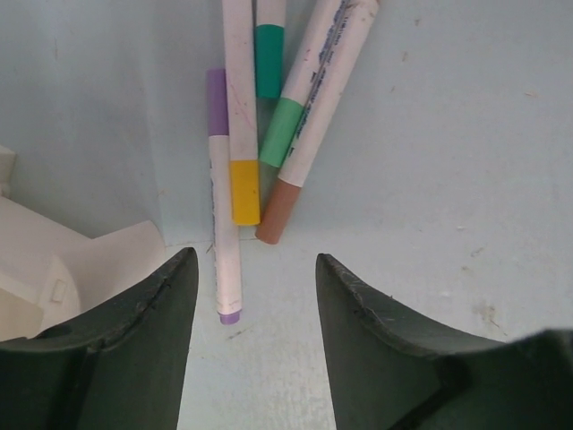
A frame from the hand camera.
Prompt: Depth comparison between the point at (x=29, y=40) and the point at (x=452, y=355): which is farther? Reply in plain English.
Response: Given the point at (x=29, y=40) and the point at (x=452, y=355), the farther one from the lens is the point at (x=29, y=40).

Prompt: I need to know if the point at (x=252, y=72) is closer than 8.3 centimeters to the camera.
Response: No

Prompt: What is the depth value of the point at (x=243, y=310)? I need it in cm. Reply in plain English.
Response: The range from the camera to the point at (x=243, y=310) is 19.8 centimeters.

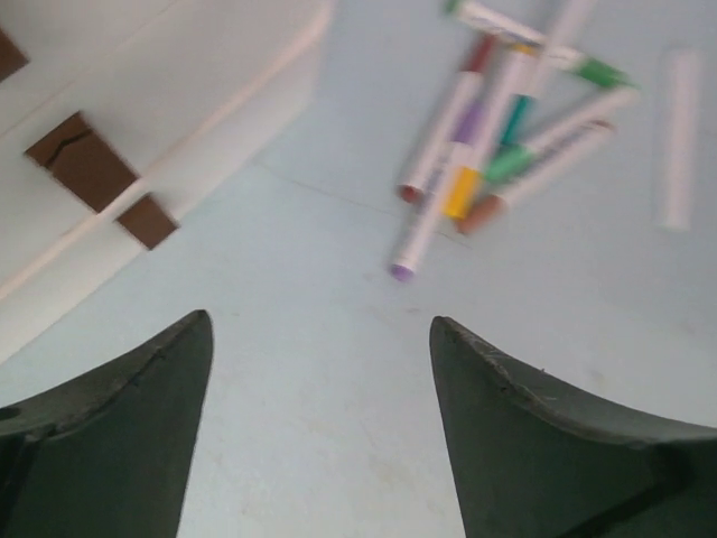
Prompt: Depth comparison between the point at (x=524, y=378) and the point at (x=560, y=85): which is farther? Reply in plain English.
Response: Given the point at (x=524, y=378) and the point at (x=560, y=85), the farther one from the lens is the point at (x=560, y=85).

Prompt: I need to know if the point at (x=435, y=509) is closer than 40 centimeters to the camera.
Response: Yes

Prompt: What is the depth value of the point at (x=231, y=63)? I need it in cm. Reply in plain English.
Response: The range from the camera to the point at (x=231, y=63) is 17.0 centimeters.

